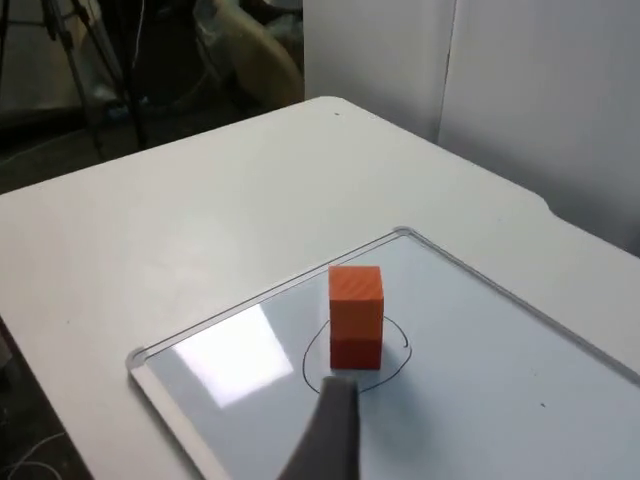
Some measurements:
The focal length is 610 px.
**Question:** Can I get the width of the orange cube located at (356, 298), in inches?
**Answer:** 1.9 inches

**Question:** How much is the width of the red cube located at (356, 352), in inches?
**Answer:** 1.9 inches

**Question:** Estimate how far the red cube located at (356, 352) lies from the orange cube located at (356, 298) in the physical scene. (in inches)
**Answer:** 2.9 inches

